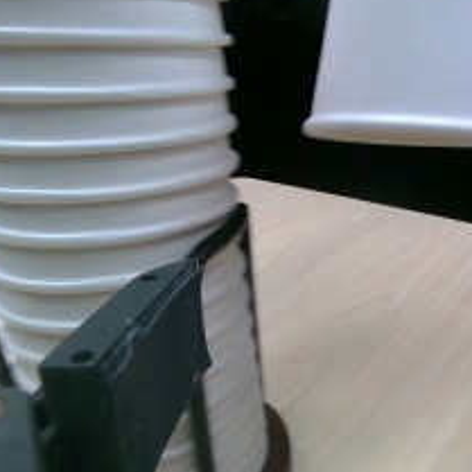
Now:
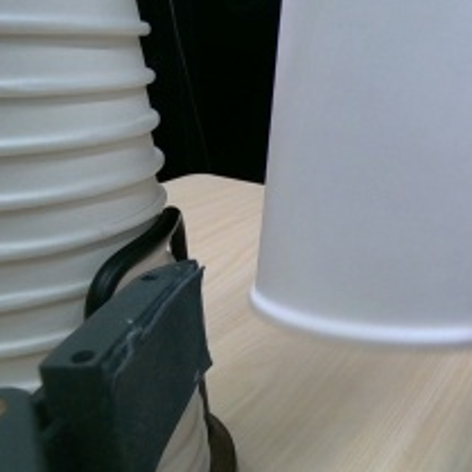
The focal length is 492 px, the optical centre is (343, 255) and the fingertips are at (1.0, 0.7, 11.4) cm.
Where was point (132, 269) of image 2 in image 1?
[212, 258]
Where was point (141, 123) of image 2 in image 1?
[222, 125]
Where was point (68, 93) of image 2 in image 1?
[167, 98]
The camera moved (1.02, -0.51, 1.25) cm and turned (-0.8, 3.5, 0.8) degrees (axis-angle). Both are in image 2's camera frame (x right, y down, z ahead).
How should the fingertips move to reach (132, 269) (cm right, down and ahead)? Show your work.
Match in image 1: (212, 258)
Lens distortion: small
Without the rotation = (212, 258) rotated by (0.8, -3.5, -0.8) degrees = (179, 253)
Parallax in x = 179 - 132 = 47 px
Pixels from centre = 179 - 343 = -164 px
Depth = (focal length * move right - pixels from centre * move ahead) / parallax = (492 * 1.02 - (-164) * 1.25) / 47 = (501.84 - (-205)) / 47 = 706.84 / 47 = 15.0 cm
Right of the camera = (x - centre x) * depth / focal length = (132 - 343) * 15.0 / 492 = -6.4 cm
Down from the camera = (y - centre y) * depth / focal length = (269 - 255) * 15.0 / 492 = 0.4 cm
Offset = (right, down, depth) - fingertips = (-6.4, 0.4, 15.0) - (1.0, 0.7, 11.4) = (-7.4, -0.3, 3.6) cm
Between the fingers? no
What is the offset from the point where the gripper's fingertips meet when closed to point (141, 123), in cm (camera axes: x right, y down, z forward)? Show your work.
Match in image 1: (222, 125)
Lens distortion: small
Without the rotation = (222, 125) rotated by (0.8, -3.5, -0.8) degrees = (187, 117)
Parallax in x = 187 - 141 = 46 px
Pixels from centre = 187 - 343 = -156 px
Depth = (focal length * move right - pixels from centre * move ahead) / parallax = (492 * 1.02 - (-156) * 1.25) / 46 = (501.84 - (-195)) / 46 = 696.84 / 46 = 15.1 cm
Right of the camera = (x - centre x) * depth / focal length = (141 - 343) * 15.1 / 492 = -6.2 cm
Down from the camera = (y - centre y) * depth / focal length = (123 - 255) * 15.1 / 492 = -4.1 cm
Offset = (right, down, depth) - fingertips = (-6.2, -4.1, 15.1) - (1.0, 0.7, 11.4) = (-7.2, -4.8, 3.7) cm
Between the fingers? no
